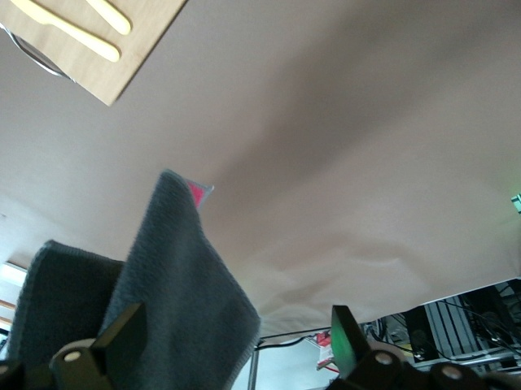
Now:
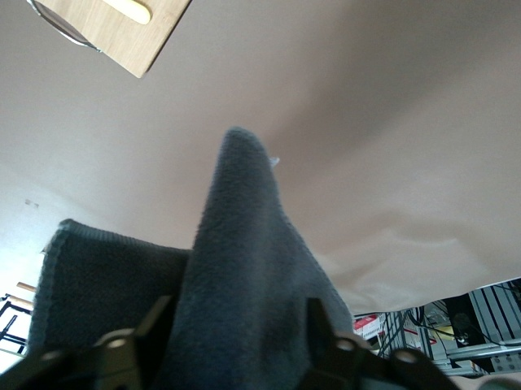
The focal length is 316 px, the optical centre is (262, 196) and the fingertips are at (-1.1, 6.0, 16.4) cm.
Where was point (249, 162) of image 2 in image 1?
[174, 199]
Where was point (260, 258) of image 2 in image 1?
[176, 273]
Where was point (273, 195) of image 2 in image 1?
[195, 224]
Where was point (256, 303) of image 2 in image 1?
[167, 306]
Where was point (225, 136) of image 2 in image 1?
[159, 177]
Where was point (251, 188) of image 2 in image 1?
[173, 220]
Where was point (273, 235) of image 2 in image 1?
[192, 255]
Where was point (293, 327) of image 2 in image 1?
[204, 325]
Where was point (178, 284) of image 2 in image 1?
[113, 290]
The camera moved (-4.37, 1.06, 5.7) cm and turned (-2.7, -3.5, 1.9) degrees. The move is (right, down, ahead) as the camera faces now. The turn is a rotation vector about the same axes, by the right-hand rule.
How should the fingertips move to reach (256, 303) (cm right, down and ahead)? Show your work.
In image 1: (167, 306)
Lens distortion: small
Corrected for the turn = (167, 306) rotated by (2.7, 3.5, -1.9) degrees = (192, 291)
Disparity in x = 192 − 256 = -64 px
Pixels from centre = 192 − 262 = -70 px
Depth = (focal length × move right − pixels from centre × move ahead) / disparity = (316 × (-4.37) − (-70) × 5.7) / (-64) = (-1380.92 − (-399)) / (-64) = -981.92 / (-64) = 15.3 cm
Right of the camera = (x − centre x) × depth / focal length = (256 − 262) × 15.3 / 316 = -0.3 cm
Down from the camera = (y − centre y) × depth / focal length = (303 − 196) × 15.3 / 316 = 5.2 cm
Offset = (right, down, depth) − fingertips = (-0.3, 5.2, 15.3) − (-1.1, 6.0, 16.4) = (0.8, -0.8, -1.1) cm
Is that point where the fingertips would close? yes
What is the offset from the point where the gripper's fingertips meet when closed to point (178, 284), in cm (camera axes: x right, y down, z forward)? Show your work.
In image 1: (113, 290)
Lens distortion: small
Corrected for the turn = (113, 290) rotated by (2.7, 3.5, -1.9) degrees = (140, 276)
Disparity in x = 140 − 178 = -38 px
Pixels from centre = 140 − 262 = -122 px
Depth = (focal length × move right − pixels from centre × move ahead) / disparity = (316 × (-4.37) − (-122) × 5.7) / (-38) = (-1380.92 − (-695.4)) / (-38) = -685.52 / (-38) = 18.0 cm
Right of the camera = (x − centre x) × depth / focal length = (178 − 262) × 18.0 / 316 = -4.8 cm
Down from the camera = (y − centre y) × depth / focal length = (284 − 196) × 18.0 / 316 = 5.0 cm
Offset = (right, down, depth) − fingertips = (-4.8, 5.0, 18.0) − (-1.1, 6.0, 16.4) = (-3.7, -1.0, 1.6) cm
Is that point where the fingertips would close? no
